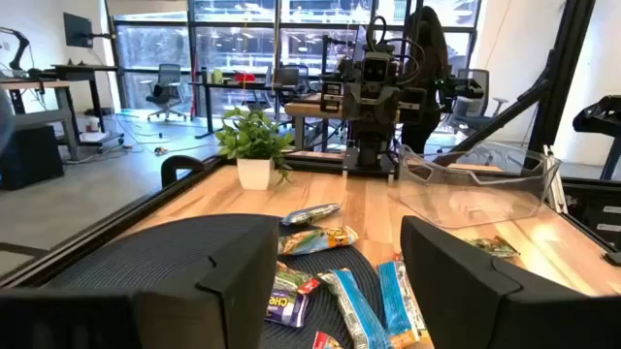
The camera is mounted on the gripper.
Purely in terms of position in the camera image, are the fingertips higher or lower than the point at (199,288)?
Higher
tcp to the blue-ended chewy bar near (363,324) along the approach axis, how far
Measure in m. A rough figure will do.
Approximately 0.14 metres
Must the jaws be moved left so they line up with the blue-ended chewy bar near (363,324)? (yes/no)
No
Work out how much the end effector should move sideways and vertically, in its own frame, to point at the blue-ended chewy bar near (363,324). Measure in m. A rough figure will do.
Right: 0.04 metres, down: 0.18 metres
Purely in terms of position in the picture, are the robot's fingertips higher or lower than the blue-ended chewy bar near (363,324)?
Higher
